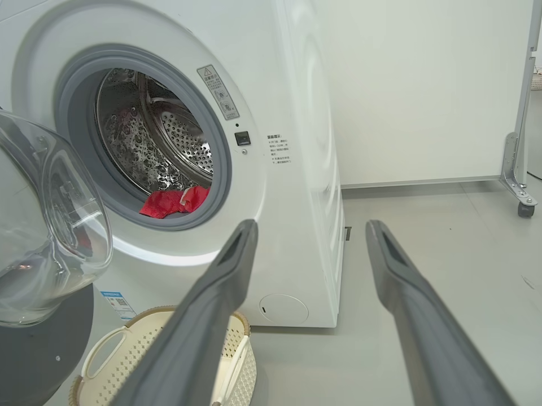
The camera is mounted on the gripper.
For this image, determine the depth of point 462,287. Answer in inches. 21.1 in.
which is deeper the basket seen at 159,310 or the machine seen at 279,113 The basket.
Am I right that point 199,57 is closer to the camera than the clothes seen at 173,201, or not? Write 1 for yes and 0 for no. 1
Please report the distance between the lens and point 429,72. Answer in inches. 26.9 in.
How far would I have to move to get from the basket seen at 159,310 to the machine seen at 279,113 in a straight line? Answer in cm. 43.0 cm.
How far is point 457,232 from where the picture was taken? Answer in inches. 27.0 in.
